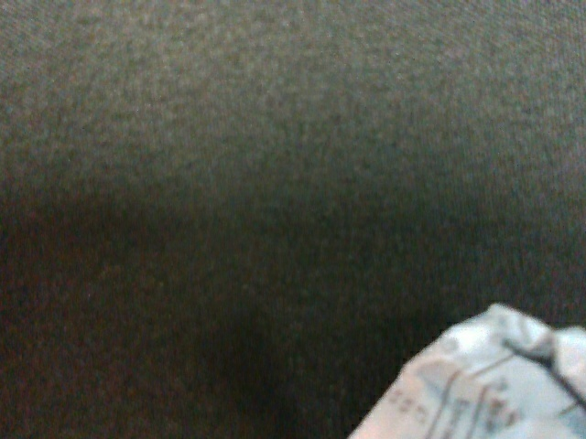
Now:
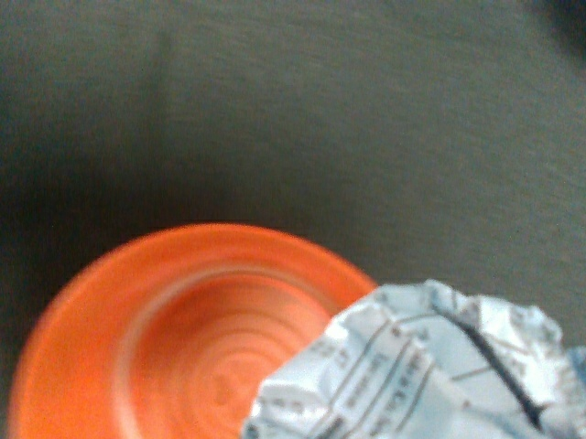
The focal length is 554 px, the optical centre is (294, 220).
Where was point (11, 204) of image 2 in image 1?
out of view
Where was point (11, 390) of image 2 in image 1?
out of view
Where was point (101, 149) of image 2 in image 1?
out of view
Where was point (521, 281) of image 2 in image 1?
[192, 74]
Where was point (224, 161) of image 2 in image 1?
out of view
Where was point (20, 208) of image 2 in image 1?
out of view
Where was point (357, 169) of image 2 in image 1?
out of view
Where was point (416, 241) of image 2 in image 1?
out of view
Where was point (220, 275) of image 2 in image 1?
out of view
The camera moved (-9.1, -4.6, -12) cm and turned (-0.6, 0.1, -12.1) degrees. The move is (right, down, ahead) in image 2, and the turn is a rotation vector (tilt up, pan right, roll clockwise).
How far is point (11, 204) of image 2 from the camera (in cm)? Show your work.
Same point in image 1: out of view, so can't triangulate
Depth by eye ~ 20.2 cm
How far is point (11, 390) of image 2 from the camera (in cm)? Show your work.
Same point in image 1: out of view, so can't triangulate
Depth by eye ~ 20.3 cm
